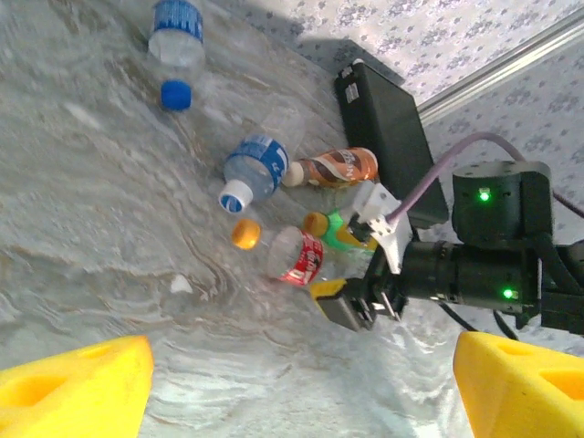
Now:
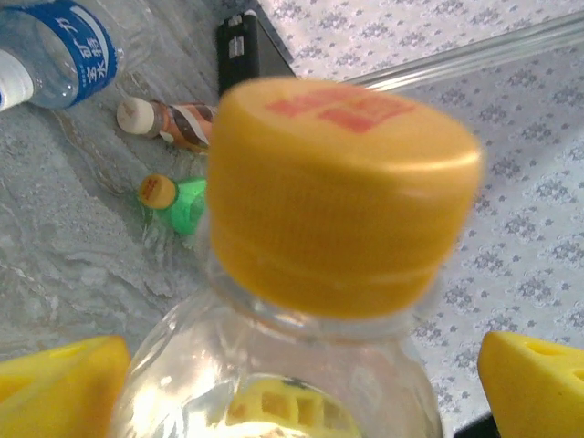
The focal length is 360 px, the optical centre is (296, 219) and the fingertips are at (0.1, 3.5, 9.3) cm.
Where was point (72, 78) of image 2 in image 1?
[270, 181]
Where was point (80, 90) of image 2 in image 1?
[274, 187]
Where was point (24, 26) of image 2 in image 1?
[246, 164]
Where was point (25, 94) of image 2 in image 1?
[249, 198]
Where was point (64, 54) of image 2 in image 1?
[266, 172]
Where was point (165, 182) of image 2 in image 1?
[319, 216]
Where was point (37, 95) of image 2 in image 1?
[255, 196]
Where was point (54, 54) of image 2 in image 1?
[261, 174]
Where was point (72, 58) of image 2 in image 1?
[270, 172]
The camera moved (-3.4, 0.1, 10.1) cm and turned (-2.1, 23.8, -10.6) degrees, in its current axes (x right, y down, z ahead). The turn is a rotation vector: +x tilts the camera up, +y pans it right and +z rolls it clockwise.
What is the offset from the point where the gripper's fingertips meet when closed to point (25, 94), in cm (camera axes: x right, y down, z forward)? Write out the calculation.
In image 1: (249, 198)
Lens distortion: too large to triangulate
Depth ≈ 21.4 cm
Right of the camera ≈ -16.4 cm
Down from the camera ≈ -7.6 cm
Offset = (right, down, depth) - fingertips = (-16.4, -7.6, 21.4) - (0.1, 3.5, 9.3) = (-16.5, -11.1, 12.1) cm
Would the fingertips close on that exact spot? no
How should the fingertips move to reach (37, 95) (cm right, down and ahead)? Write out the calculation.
In image 1: (255, 196)
Lens distortion: too large to triangulate
Depth ≈ 22.4 cm
Right of the camera ≈ -16.4 cm
Down from the camera ≈ -7.9 cm
Offset = (right, down, depth) - fingertips = (-16.4, -7.9, 22.4) - (0.1, 3.5, 9.3) = (-16.5, -11.4, 13.1) cm
Would the fingertips close on that exact spot? no
